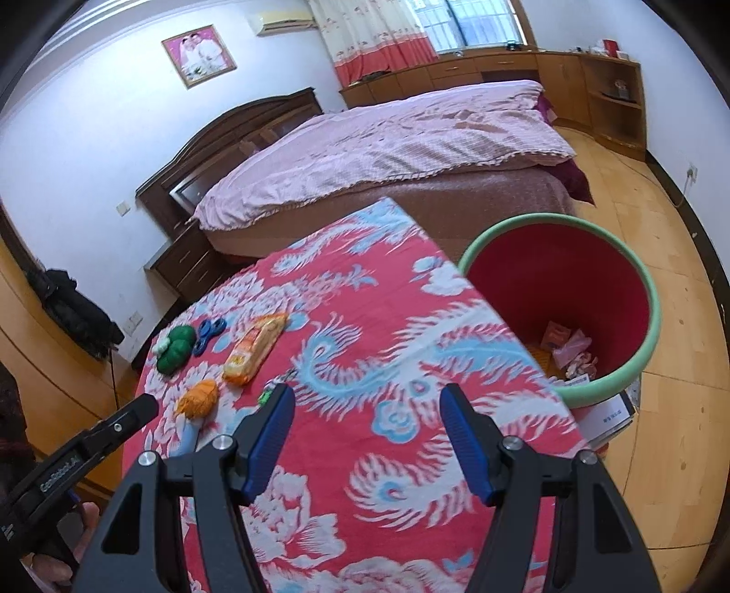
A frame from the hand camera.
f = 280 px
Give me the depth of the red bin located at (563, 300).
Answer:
35.3 cm.
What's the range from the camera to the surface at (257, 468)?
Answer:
7.2 cm.
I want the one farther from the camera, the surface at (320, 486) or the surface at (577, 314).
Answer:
The surface at (577, 314).
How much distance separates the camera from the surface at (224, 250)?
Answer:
157.4 cm.
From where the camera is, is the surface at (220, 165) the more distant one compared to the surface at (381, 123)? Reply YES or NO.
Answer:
YES.
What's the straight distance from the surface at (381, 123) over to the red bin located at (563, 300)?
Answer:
139.8 cm.
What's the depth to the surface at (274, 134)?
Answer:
201.2 cm.
